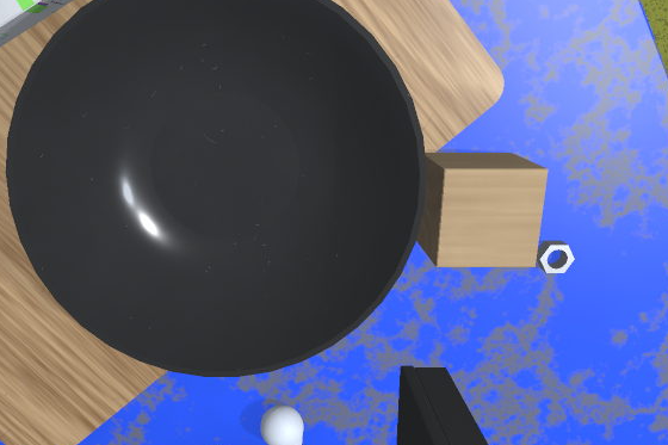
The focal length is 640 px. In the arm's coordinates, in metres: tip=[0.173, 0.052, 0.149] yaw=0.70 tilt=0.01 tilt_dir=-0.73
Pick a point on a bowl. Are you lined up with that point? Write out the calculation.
Bowl: pixel (216, 170)
Where the gripper would land: (242, 180)
Offset right in the picture ≈ -0.013 m
Offset up in the picture ≈ 0.006 m
Picture right, in the arm's axes = (cos(yaw), sin(yaw)) = (cos(0.70), sin(0.70)) = (0.765, 0.644)
Picture up, in the arm's axes = (-sin(yaw), cos(yaw)) = (-0.644, 0.765)
Move = offset right × picture right + offset up × picture up = -0.013 × (0.765, 0.644) + 0.006 × (-0.644, 0.765) = (-0.014, -0.004) m
Target = tip + move = (0.173, 0.052) + (-0.014, -0.004) = (0.159, 0.048) m
Length of the move = √((-0.014)² + (-0.004)²) = 0.015 m
Lined up (within 0.02 m)? 0.015 < 0.02, so yes
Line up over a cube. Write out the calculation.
Cube: pixel (482, 210)
Where the gripper would land: (242, 180)
Offset right in the picture ≈ 0.111 m
Offset up in the picture ≈ -0.008 m
Picture right, in the arm's axes = (cos(yaw), sin(yaw)) = (cos(0.70), sin(0.70)) = (0.765, 0.644)
Picture up, in the arm's axes = (-sin(yaw), cos(yaw)) = (-0.644, 0.765)
Move = offset right × picture right + offset up × picture up = 0.111 × (0.765, 0.644) + (-0.008) × (-0.644, 0.765) = (0.090, 0.065) m
Target = tip + move = (0.173, 0.052) + (0.090, 0.065) = (0.263, 0.117) m
Length of the move = √(0.090² + 0.065²) = 0.111 m
Lined up before the move (within 0.02 m)? 0.111 ≥ 0.02, so no
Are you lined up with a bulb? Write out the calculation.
Bulb: pixel (285, 434)
Where the gripper would land: (242, 180)
Offset right in the picture ≈ 0.021 m
Offset up in the picture ≈ -0.139 m
Picture right, in the arm's axes = (cos(yaw), sin(yaw)) = (cos(0.70), sin(0.70)) = (0.765, 0.644)
Picture up, in the arm's axes = (-sin(yaw), cos(yaw)) = (-0.644, 0.765)
Move = offset right × picture right + offset up × picture up = 0.021 × (0.765, 0.644) + (-0.139) × (-0.644, 0.765) = (0.106, -0.093) m
Target = tip + move = (0.173, 0.052) + (0.106, -0.093) = (0.279, -0.041) m
Length of the move = √(0.106² + (-0.093)²) = 0.141 m
Lined up (within 0.02 m)? 0.141 ≥ 0.02, so no
